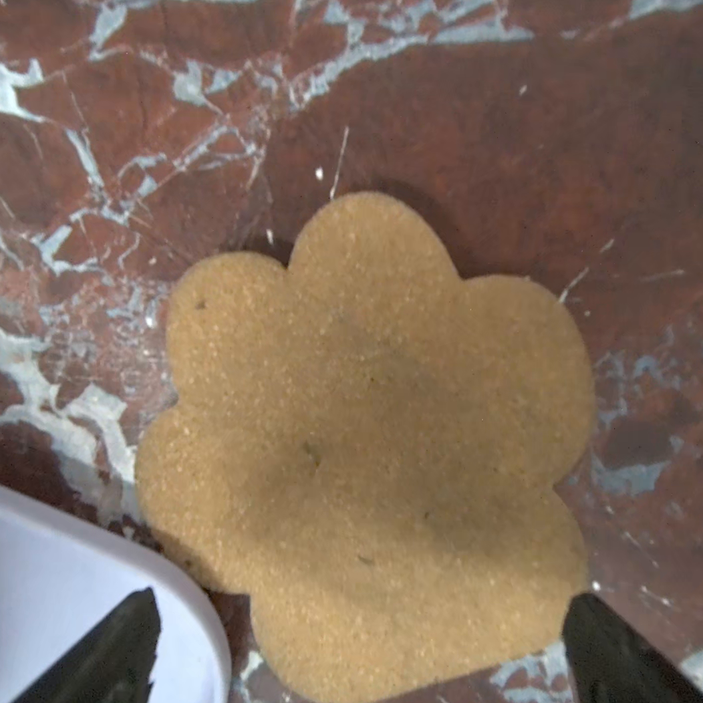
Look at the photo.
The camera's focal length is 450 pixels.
> Planning a pinch grasp on the paw-shaped coaster seen at (369, 438): how wide is it?
I'd put it at 120 mm.
> From where this photo was taken, how far away is the paw-shaped coaster seen at (369, 438)?
Roughly 117 mm from the viewpoint.
